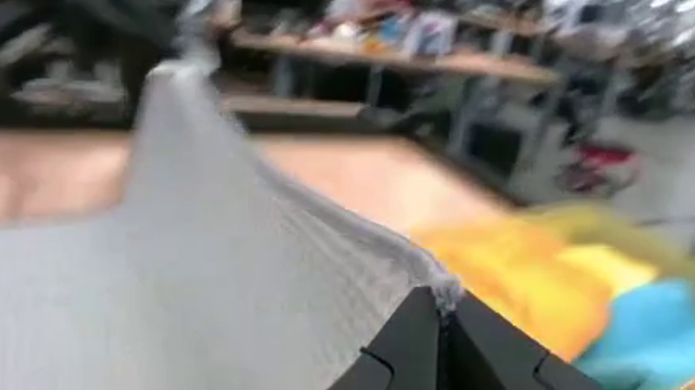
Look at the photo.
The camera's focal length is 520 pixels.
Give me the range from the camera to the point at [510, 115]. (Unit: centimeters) Somewhere near 357.7 cm.
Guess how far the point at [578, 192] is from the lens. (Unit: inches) Close to 136.3 in.
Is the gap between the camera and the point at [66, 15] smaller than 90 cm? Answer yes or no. Yes
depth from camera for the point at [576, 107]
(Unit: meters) 3.670 m.
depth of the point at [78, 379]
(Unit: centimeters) About 27.3 cm from the camera.
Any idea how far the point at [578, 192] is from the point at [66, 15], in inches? About 139.8 in apart.
